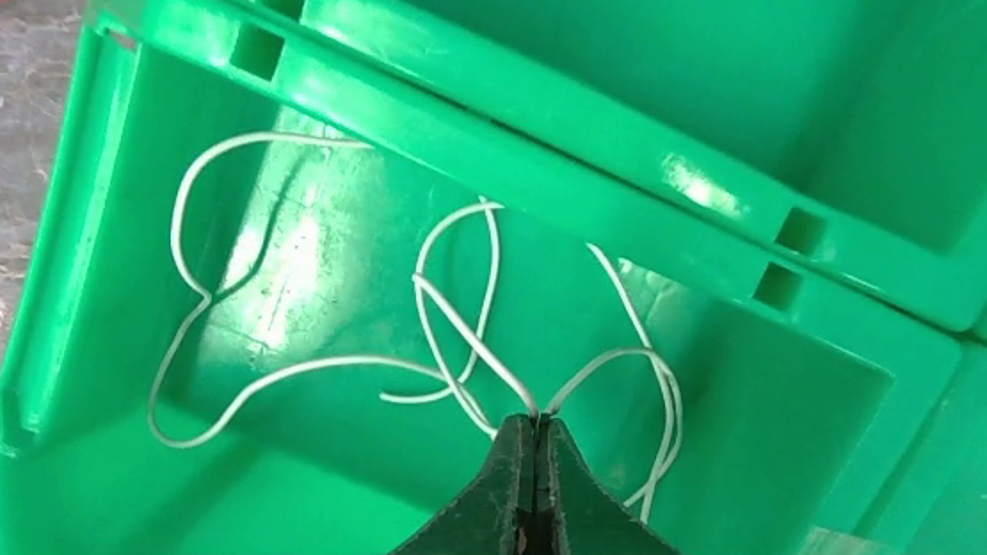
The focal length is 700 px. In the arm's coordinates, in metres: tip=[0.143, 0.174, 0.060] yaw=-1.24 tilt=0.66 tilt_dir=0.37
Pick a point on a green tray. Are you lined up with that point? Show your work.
Green tray: pixel (861, 96)
Going straight down, the gripper lands at: (540, 378)
Offset right in the image ≈ 0.083 m
Offset up in the image ≈ 0.074 m
Image right, in the arm's axes = (cos(yaw), sin(yaw)) = (cos(-1.24), sin(-1.24)) = (0.325, -0.946)
Image up, in the arm's axes = (-sin(yaw), cos(yaw)) = (0.946, 0.325)
Move = offset right × image right + offset up × image up = 0.083 × (0.325, -0.946) + 0.074 × (0.946, 0.325) = (0.097, -0.054) m
Goal = tip + move = (0.143, 0.174) + (0.097, -0.054) = (0.240, 0.120) m
Length of the move = √(0.097² + (-0.054)²) = 0.111 m
Lined up (within 0.02 m)? 0.111 ≥ 0.02, so no
